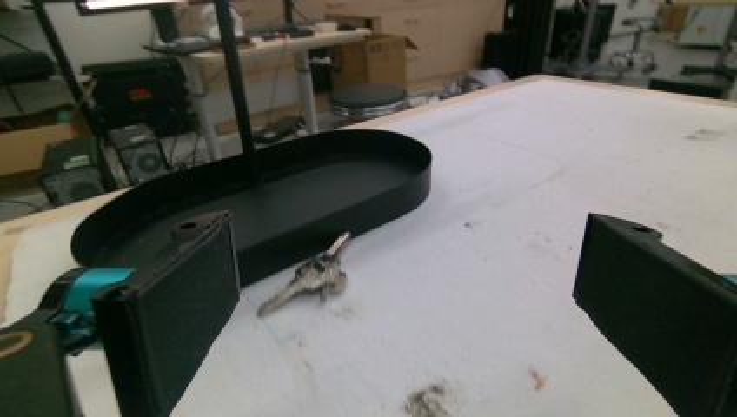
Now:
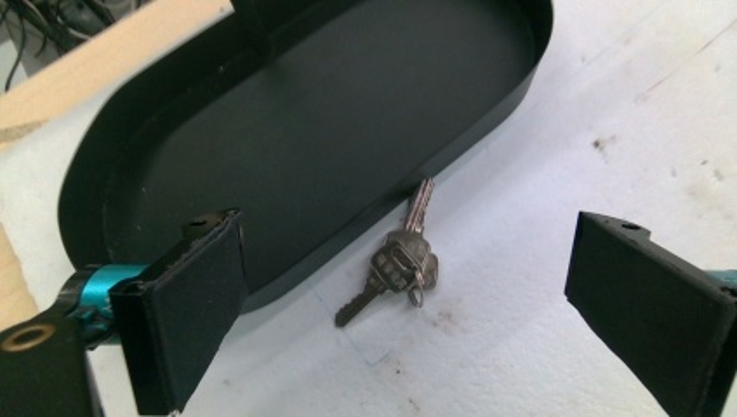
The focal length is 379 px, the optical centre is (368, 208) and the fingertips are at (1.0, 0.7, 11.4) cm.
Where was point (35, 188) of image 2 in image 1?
[55, 240]
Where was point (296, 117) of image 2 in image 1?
[265, 209]
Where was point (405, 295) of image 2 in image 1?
[318, 296]
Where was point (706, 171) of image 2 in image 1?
[539, 237]
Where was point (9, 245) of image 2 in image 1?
[10, 271]
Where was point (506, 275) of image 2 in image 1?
[398, 287]
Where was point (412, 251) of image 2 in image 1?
[327, 265]
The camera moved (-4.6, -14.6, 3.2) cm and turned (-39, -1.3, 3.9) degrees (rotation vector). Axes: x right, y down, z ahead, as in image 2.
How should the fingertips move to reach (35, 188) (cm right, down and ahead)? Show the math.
In image 1: (55, 240)
Lens distortion: small
Corrected for the turn = (55, 240) rotated by (39, 1.3, -3.9) degrees = (9, -19)
Parallax in y = -19 - 188 = -207 px
Pixels from centre = -19 - 208 = -227 px
Depth = (focal length * move down - pixels from centre * move ahead) / parallax = (379 * (-14.6) - (-227) * 3.2) / (-207) = (-5533.4 - (-726.4)) / (-207) = -4807 / (-207) = 23.2 cm
Right of the camera ~ -20.7 cm
Down from the camera ~ -1.3 cm
From the fingertips = (right, down, depth) - fingertips = (-20.7, -1.3, 23.2) - (1.0, 0.7, 11.4) = (-21.7, -2.0, 11.8) cm
Is that point where the fingertips would close? no
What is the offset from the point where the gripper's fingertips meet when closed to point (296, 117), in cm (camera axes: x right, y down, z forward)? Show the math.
In image 1: (265, 209)
Lens distortion: small
Corrected for the turn = (265, 209) rotated by (39, 1.3, -3.9) degrees = (237, -86)
Parallax in y = -86 - 117 = -203 px
Pixels from centre = -86 - 208 = -294 px
Depth = (focal length * move down - pixels from centre * move ahead) / parallax = (379 * (-14.6) - (-294) * 3.2) / (-203) = (-5533.4 - (-940.8)) / (-203) = -4592.6 / (-203) = 22.6 cm
Right of the camera = (x - centre x) * depth / focal length = (296 - 368) * 22.6 / 379 = -4.3 cm
Down from the camera = (y - centre y) * depth / focal length = (117 - 208) * 22.6 / 379 = -5.4 cm
From the fingertips = (right, down, depth) - fingertips = (-4.3, -5.4, 22.6) - (1.0, 0.7, 11.4) = (-5.3, -6.1, 11.2) cm
Is that point where the fingertips would close? no
